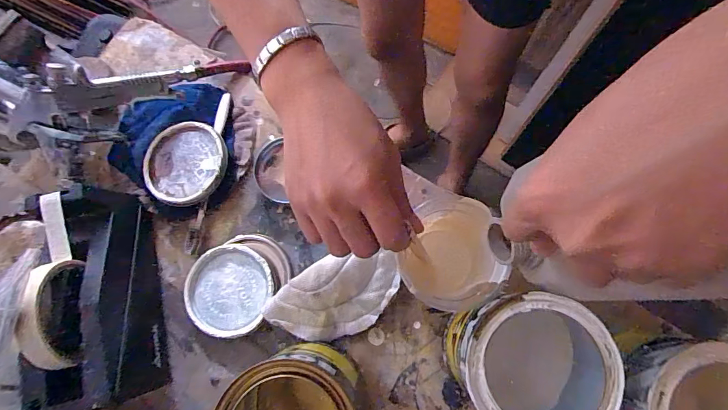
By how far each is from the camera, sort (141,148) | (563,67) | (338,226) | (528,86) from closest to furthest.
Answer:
(338,226), (141,148), (563,67), (528,86)

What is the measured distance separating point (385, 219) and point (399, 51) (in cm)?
54.3

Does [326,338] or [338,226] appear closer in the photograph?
[338,226]

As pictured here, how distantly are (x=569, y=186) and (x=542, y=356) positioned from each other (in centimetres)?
26.2

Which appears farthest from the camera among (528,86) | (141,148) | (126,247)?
(528,86)

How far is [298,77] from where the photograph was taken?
0.279 meters

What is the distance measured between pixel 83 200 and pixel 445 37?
1.968ft

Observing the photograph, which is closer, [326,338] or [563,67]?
[326,338]

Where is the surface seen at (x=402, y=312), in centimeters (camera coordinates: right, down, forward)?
(3.9, 11.2, 41.7)

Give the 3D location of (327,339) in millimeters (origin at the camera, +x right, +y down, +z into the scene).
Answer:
(-37, 135, 403)

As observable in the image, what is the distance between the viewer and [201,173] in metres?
0.439

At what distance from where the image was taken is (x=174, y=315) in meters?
0.427

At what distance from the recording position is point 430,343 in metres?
0.409

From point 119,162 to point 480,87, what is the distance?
582mm

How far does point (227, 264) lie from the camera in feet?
1.387

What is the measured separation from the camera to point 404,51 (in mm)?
723

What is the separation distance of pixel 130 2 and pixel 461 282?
4.755 feet

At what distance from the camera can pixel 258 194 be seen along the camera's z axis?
1.484 ft

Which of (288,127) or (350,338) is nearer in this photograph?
(288,127)

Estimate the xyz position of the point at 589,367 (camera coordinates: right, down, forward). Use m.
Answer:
(0.182, 0.131, 0.325)

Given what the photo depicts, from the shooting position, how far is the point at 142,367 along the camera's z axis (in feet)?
1.284

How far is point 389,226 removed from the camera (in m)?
0.265

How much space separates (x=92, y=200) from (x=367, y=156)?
0.294 meters
